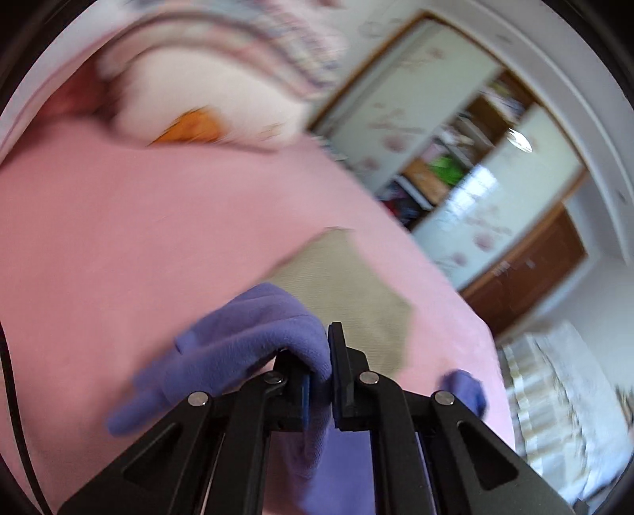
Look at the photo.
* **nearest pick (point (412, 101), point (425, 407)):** point (425, 407)
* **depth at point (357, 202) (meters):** 1.02
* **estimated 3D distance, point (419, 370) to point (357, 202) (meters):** 0.75
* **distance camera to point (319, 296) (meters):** 0.31
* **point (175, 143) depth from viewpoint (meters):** 0.42
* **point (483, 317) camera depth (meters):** 2.33
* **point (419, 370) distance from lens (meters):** 0.46
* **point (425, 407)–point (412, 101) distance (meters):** 2.13
